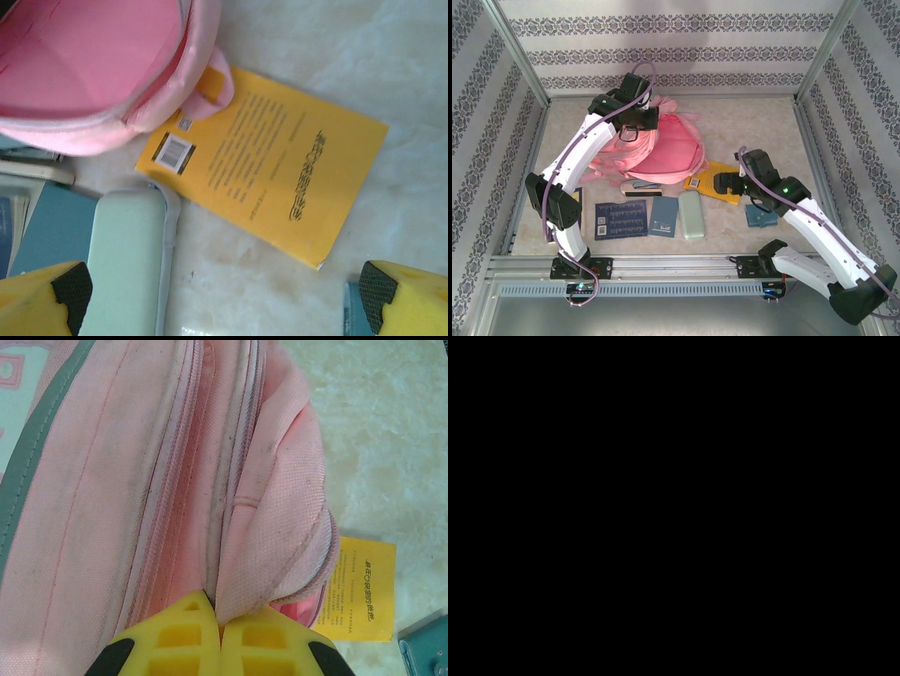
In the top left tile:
Query: If you want to line up with the yellow booklet at [273, 165], is it a left or a right move?
Result: right
Query: From where this photo was taken, how far away is the yellow booklet at [273, 165]?
Result: 26.1 cm
